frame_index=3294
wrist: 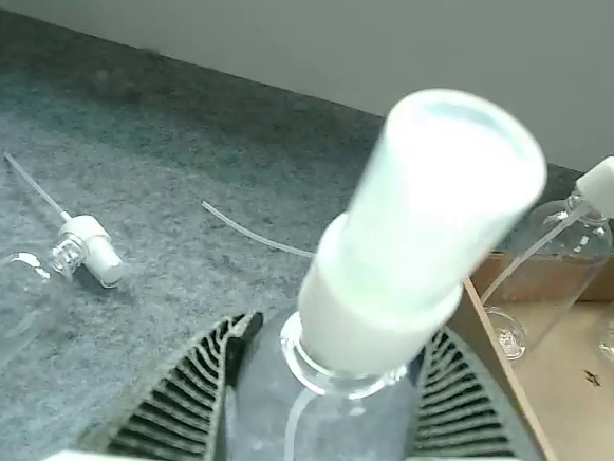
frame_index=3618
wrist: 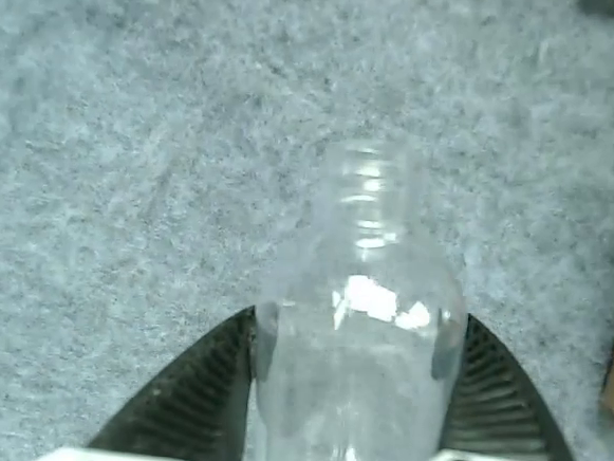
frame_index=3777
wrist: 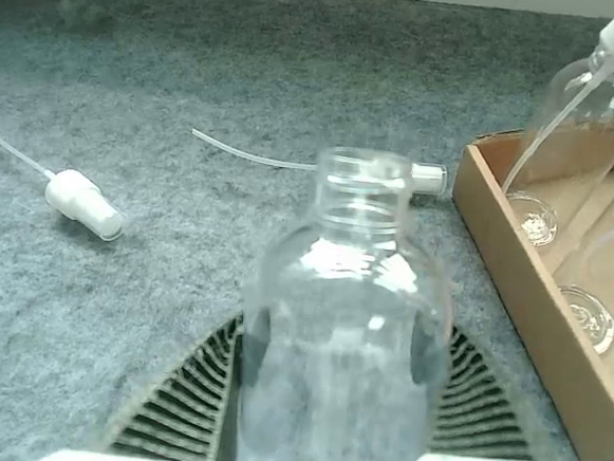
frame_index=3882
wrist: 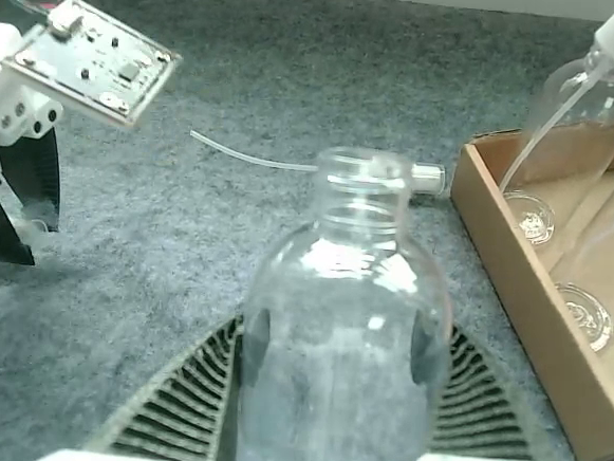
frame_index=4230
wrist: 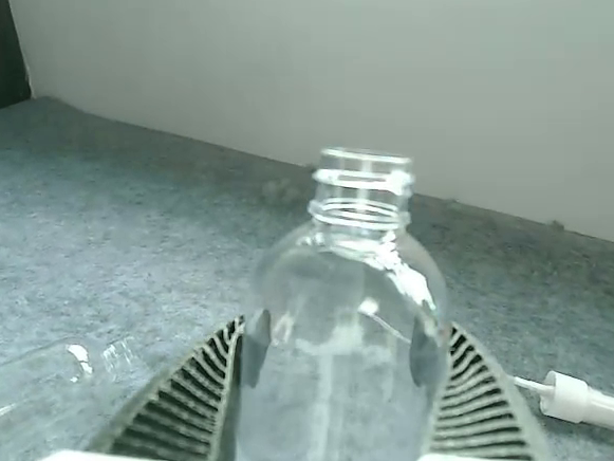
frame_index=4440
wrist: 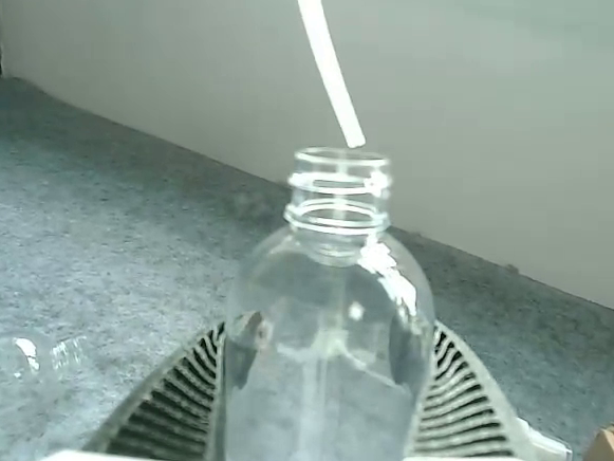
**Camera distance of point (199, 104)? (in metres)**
~0.549 meters

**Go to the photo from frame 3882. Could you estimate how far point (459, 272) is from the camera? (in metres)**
~0.250 meters

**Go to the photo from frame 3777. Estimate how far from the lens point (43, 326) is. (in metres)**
~0.231 meters

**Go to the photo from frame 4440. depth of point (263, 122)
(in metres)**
~0.520 meters

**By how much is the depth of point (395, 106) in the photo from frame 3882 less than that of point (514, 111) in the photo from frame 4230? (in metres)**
0.077 meters

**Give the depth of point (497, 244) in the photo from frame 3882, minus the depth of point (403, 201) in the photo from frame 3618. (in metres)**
0.056 meters

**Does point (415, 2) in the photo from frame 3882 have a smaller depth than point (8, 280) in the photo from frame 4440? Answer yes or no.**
No

